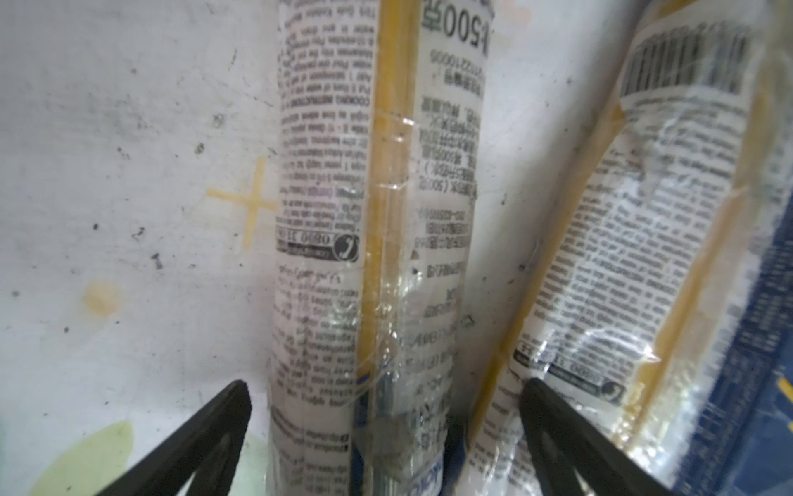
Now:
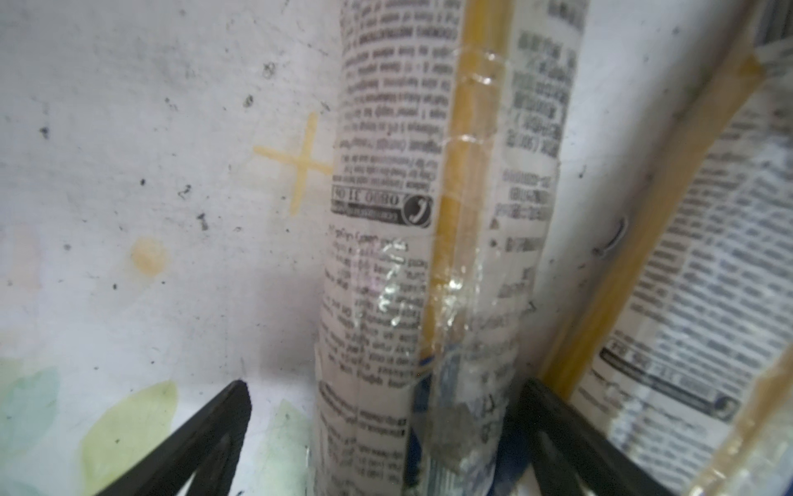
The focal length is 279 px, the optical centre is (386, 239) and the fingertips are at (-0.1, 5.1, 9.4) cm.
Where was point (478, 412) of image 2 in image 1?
[416, 422]
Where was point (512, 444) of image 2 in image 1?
[457, 449]
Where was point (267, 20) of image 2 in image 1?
[215, 77]
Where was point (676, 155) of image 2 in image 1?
[570, 185]
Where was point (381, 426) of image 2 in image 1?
[325, 444]
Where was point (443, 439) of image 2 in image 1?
[383, 450]
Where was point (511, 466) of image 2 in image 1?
[453, 469]
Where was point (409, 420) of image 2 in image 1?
[350, 435]
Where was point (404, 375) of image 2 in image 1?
[343, 394]
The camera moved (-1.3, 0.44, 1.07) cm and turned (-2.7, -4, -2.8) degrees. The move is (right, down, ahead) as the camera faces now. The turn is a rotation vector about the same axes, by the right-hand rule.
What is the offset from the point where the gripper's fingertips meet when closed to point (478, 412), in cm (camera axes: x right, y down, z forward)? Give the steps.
Match in image 1: (416, 422)
Lens distortion: small
Corrected for the turn = (416, 422) rotated by (2.7, 4, 2.8) degrees = (426, 407)
Disparity in x = 426 − 478 = -52 px
Pixels from centre = 426 − 386 = 40 px
Depth = (focal length × move right − pixels from centre × move ahead) ÷ disparity = (279 × (-1.3) − 40 × 1.07) ÷ (-52) = (-362.7 − 42.8) ÷ (-52) = -405.5 ÷ (-52) = 7.8 cm
Right of the camera ≈ 2.6 cm
Down from the camera ≈ 4.5 cm
Offset = (right, down, depth) − fingertips = (2.6, 4.5, 7.8) − (-0.1, 5.1, 9.4) = (2.7, -0.6, -1.6) cm
Would closing now pinch that exact spot? maybe
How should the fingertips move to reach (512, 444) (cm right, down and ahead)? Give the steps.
Match in image 1: (457, 449)
Lens distortion: small
Corrected for the turn = (457, 449) rotated by (2.7, 4, 2.8) degrees = (465, 436)
Disparity in x = 465 − 512 = -47 px
Pixels from centre = 465 − 386 = 79 px
Depth = (focal length × move right − pixels from centre × move ahead) ÷ disparity = (279 × (-1.3) − 79 × 1.07) ÷ (-47) = (-362.7 − 84.53) ÷ (-47) = -447.23 ÷ (-47) = 9.5 cm
Right of the camera ≈ 4.3 cm
Down from the camera ≈ 6.6 cm
Offset = (right, down, depth) − fingertips = (4.3, 6.6, 9.5) − (-0.1, 5.1, 9.4) = (4.4, 1.5, 0.1) cm
Would closing now pinch that exact spot? maybe
